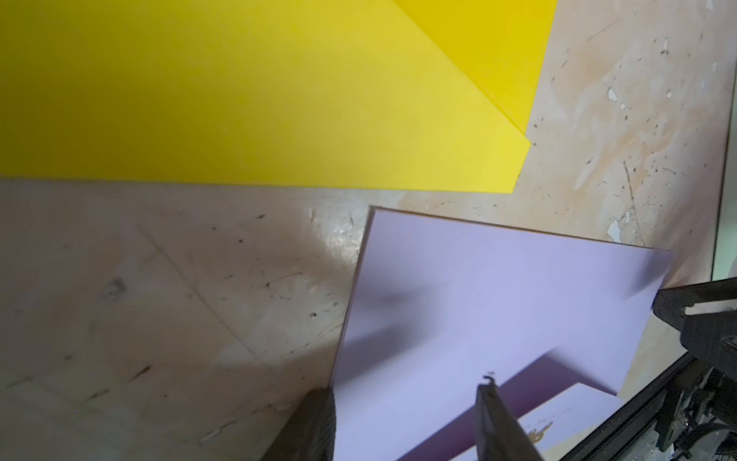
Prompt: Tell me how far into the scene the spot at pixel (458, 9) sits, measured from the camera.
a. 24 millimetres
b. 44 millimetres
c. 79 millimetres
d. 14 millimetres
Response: c

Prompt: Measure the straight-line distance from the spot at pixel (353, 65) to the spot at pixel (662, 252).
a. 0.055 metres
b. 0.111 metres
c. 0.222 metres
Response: c

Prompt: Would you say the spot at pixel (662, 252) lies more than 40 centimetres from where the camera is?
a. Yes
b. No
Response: b

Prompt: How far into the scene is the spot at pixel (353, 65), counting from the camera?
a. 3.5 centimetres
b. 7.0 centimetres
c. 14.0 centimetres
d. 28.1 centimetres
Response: b

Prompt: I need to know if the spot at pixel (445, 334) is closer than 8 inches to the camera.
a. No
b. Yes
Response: b

